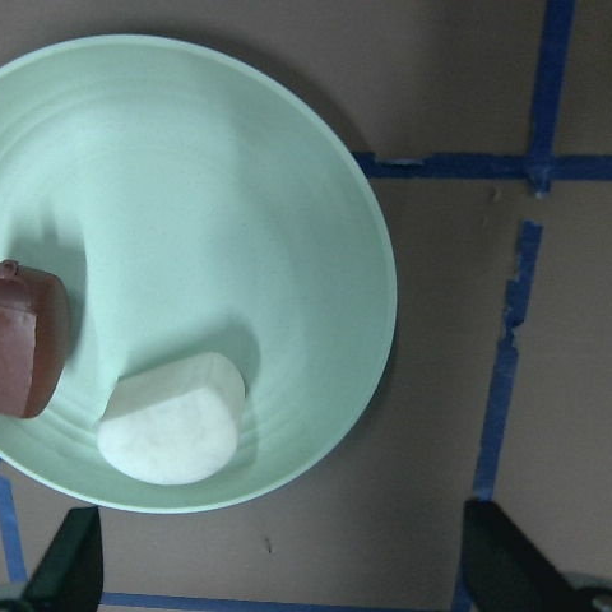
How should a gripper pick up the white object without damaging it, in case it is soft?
Grip its sides gently.
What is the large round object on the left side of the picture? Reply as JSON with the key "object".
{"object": "pale green dish"}
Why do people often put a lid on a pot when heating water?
A lid keeps heat in, so the water heats up faster.
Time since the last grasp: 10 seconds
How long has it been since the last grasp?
10 seconds
Relative to where the hand is now, is the point at [171, 417] left or right?
Hmm, left.
Compute the up-down displacement of the point at [171, 417] from the gripper's pointing axis in the gripper's frame. No need to be exact.
About 6 mm up.
Calculate the end-effector-frame translation, excluding approach, that aligns the gripper with the point at [12, 338]. No need to be exact.
95 mm left and 39 mm up in the gripper's frame.
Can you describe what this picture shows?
A pale green round dish holding a white object and a reddish-brown object sits on a grey-brown surface marked with blue tape, with dark gripper fingers at the bottom edge.
Question for the scene: gripper goes 100 mm ahead in its facing direction — is the point at [12, 338] still beyond it? Yes or no?
no
